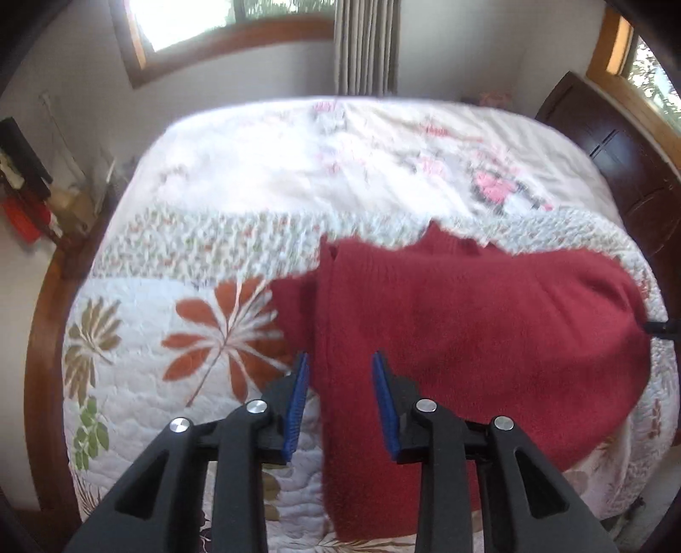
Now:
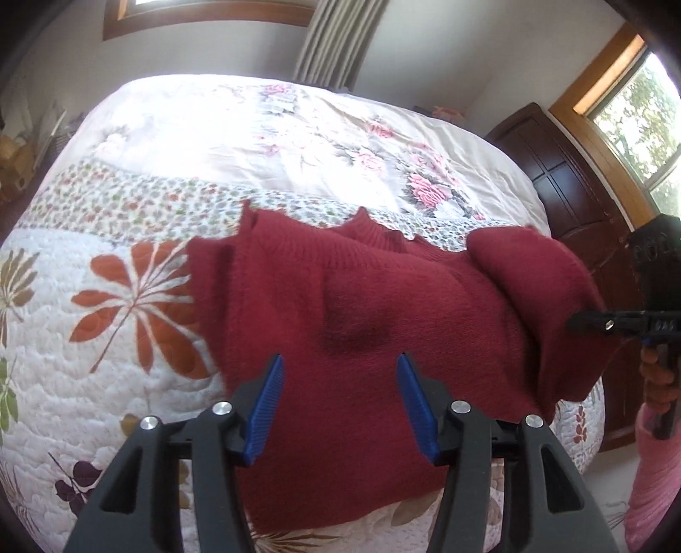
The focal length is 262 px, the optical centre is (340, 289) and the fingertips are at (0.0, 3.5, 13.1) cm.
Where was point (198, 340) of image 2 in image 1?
[289, 372]
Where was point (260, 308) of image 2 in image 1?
[347, 336]
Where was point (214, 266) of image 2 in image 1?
[300, 300]
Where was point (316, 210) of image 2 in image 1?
[389, 228]
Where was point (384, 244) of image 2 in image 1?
[460, 255]
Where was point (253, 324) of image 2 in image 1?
[342, 352]
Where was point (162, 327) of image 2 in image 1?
[255, 362]
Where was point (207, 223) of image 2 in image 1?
[285, 256]
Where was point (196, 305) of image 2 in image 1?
[286, 340]
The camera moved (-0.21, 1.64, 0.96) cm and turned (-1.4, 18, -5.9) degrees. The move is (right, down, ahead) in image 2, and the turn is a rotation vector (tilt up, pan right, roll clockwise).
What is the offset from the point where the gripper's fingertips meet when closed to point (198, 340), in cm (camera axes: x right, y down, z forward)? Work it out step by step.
Same point in image 1: (289, 372)
Lens distortion: too large to triangulate
Depth: about 17.1 cm
Right of the camera: about -10.5 cm
Down from the camera: about 3.8 cm
Offset = (right, down, depth) - fingertips = (-10.5, 3.8, 17.1) - (0.0, 3.5, 13.1) = (-10.5, 0.3, 4.0) cm
If I closed now, would that point be between the fingertips? no
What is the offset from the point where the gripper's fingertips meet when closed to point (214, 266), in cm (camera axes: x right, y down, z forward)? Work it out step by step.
Same point in image 1: (300, 300)
Lens distortion: too large to triangulate
Depth: about 18.9 cm
Right of the camera: about -9.9 cm
Down from the camera: about -1.8 cm
Offset = (right, down, depth) - fingertips = (-9.9, -1.8, 18.9) - (0.0, 3.5, 13.1) = (-9.9, -5.3, 5.8) cm
If I closed now, would that point be between the fingertips? no
